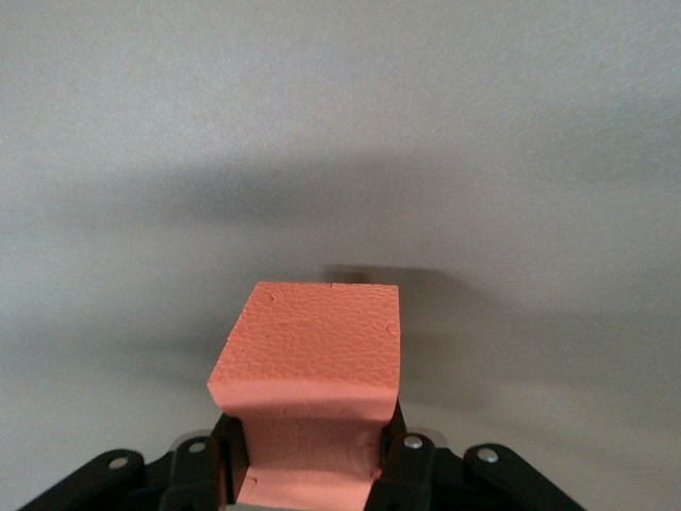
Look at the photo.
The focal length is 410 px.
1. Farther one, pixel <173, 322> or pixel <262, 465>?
Pixel <173, 322>
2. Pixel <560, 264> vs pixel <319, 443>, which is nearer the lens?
Pixel <319, 443>
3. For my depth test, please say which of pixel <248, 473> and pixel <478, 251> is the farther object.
Pixel <478, 251>
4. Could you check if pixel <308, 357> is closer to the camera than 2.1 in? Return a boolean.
False
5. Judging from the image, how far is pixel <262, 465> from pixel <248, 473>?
0.3 in
